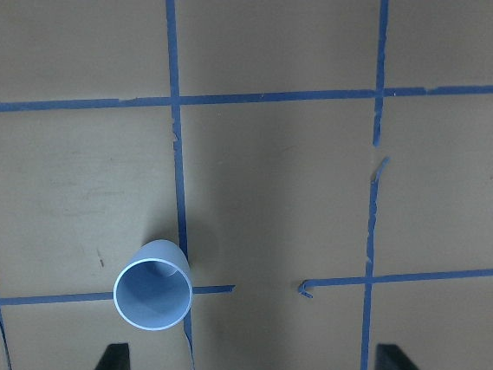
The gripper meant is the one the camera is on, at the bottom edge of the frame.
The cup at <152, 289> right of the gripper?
Nope
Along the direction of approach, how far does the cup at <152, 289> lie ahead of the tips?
Close to 31.1 centimetres.
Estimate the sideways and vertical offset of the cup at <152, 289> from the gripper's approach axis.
It's 9.2 centimetres left and 7.4 centimetres down.
